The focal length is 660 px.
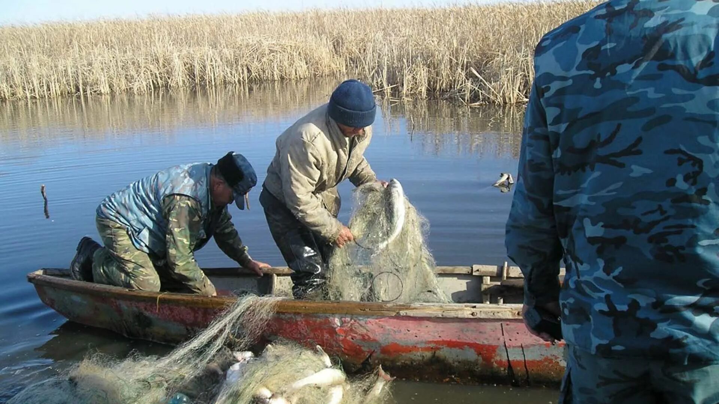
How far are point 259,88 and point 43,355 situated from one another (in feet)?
55.0

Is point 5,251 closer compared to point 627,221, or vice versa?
point 627,221

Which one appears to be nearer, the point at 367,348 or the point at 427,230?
the point at 367,348

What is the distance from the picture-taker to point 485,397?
4.82 m

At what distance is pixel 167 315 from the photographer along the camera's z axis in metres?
5.62

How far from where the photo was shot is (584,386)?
1952mm

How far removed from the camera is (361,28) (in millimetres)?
25547

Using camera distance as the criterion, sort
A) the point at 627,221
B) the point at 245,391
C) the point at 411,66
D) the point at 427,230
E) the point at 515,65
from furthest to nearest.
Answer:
the point at 411,66, the point at 515,65, the point at 427,230, the point at 245,391, the point at 627,221

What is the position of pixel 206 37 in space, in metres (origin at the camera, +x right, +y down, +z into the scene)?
(-5.81, -6.25, 25.02)

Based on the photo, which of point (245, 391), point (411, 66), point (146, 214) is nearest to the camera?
point (245, 391)

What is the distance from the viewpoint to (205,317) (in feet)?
18.0

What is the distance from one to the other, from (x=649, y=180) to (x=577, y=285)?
38cm

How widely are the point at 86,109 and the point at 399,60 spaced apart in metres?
8.86

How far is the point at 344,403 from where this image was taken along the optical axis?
4.39m

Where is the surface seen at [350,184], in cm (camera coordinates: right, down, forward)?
(-14, -28, 1021)

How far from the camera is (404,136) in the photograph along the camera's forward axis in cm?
1334

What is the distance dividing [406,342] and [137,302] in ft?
7.87

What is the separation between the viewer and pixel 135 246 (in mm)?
5609

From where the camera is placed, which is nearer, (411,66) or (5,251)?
(5,251)

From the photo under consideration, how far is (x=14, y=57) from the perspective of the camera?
20703 mm

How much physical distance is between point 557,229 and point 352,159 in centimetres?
374

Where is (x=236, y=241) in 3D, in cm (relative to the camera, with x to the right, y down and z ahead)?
(-116, 37, 620)

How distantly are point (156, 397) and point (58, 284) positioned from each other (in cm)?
212
